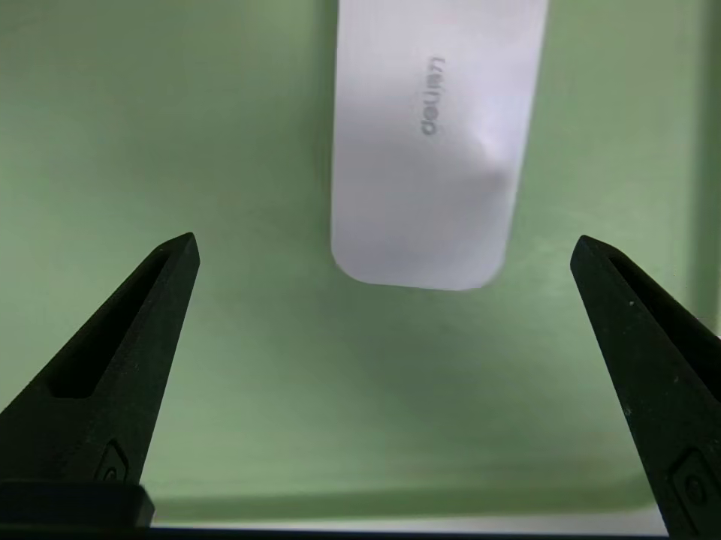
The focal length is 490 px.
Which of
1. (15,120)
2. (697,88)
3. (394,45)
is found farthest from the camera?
(15,120)

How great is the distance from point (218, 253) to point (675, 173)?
181mm

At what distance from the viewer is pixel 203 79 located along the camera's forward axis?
18.6cm

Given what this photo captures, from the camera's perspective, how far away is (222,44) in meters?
0.181

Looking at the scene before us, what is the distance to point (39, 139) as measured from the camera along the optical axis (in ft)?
0.658

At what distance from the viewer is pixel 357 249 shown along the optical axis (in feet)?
0.574

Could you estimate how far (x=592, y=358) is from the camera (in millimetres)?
208

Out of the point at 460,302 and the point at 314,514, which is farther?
the point at 314,514

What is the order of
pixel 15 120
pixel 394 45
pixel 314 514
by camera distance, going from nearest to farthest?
1. pixel 394 45
2. pixel 15 120
3. pixel 314 514

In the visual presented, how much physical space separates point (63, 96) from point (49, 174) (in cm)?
3.5

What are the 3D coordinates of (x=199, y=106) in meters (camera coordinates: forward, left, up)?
(0.190, 0.064, 0.065)

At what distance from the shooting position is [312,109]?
186 millimetres

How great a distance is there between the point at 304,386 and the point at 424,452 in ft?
0.215

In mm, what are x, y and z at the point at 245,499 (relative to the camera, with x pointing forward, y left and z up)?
(253, 61, -122)

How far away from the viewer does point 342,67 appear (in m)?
0.152

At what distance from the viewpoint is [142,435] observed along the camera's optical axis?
0.274 feet

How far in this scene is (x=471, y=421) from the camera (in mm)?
224

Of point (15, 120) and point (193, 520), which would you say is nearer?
point (15, 120)

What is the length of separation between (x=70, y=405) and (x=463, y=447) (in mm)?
194

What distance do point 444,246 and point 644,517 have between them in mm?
173

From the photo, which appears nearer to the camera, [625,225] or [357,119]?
[357,119]

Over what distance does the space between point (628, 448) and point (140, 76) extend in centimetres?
26.1

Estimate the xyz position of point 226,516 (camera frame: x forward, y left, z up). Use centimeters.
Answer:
(25.7, 7.2, -13.3)
